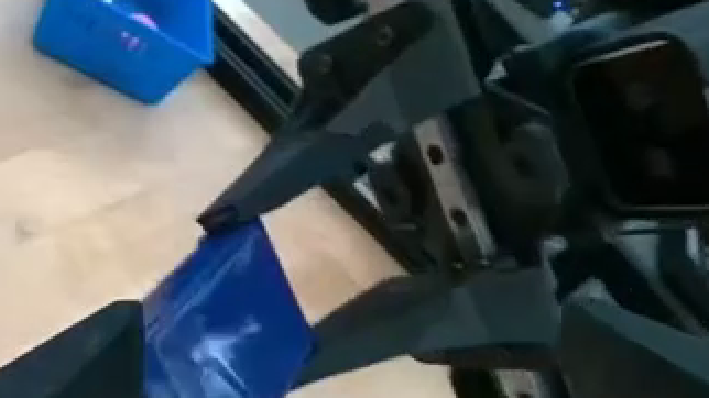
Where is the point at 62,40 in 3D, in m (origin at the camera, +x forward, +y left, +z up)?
(0.428, 0.181, 0.099)

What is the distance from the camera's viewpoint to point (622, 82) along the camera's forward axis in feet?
0.615

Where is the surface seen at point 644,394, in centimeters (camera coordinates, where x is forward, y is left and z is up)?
(8.9, -3.5, -2.4)

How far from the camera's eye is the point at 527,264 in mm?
202

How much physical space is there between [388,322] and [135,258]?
0.220 meters

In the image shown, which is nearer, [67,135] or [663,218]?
[663,218]

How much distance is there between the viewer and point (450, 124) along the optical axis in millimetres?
205

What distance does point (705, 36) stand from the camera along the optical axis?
0.167 meters

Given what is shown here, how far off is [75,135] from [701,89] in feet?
1.089

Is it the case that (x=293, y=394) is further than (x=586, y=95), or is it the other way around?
(x=293, y=394)

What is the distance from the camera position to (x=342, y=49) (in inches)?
8.00

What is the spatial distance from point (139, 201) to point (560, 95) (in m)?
0.265

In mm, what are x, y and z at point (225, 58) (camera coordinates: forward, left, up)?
(564, 104, 112)

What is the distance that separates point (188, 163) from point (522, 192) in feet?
0.968

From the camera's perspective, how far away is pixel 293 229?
485 millimetres

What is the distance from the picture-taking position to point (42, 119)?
1.273ft

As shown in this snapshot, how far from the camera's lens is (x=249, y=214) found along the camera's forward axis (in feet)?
0.517

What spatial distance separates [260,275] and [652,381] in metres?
0.082

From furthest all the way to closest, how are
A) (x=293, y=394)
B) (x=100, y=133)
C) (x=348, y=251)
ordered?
(x=348, y=251) > (x=100, y=133) > (x=293, y=394)

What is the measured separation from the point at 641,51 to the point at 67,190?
28.6 cm

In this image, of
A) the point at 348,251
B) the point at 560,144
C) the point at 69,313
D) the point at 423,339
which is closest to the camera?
the point at 423,339

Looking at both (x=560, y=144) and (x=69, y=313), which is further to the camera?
(x=69, y=313)

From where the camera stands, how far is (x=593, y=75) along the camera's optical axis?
0.195m
